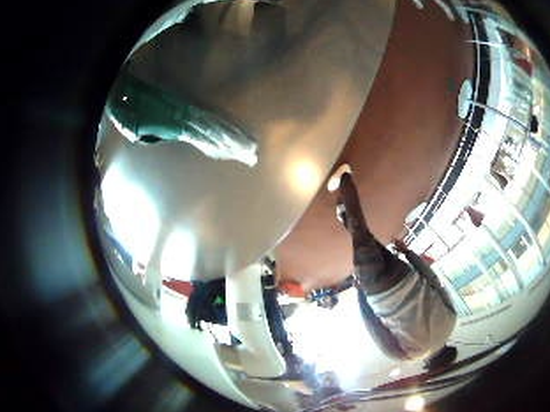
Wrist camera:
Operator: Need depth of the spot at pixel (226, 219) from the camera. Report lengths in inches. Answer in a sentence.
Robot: The spot at pixel (226, 219) is at a depth of 5.0 inches.
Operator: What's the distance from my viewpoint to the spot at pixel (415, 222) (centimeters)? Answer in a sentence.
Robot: In camera coordinates, the spot at pixel (415, 222) has a depth of 179.5 centimeters.
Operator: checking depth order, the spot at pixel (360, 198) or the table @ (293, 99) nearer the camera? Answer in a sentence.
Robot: Depth-wise, of the spot at pixel (360, 198) and the table @ (293, 99), the nearer is the table @ (293, 99).
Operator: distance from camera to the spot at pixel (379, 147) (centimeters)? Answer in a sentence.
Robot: The range from the camera to the spot at pixel (379, 147) is 75.9 centimeters.
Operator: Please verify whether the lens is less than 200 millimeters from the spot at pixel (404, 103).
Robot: No
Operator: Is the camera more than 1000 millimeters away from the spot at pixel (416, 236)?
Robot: Yes
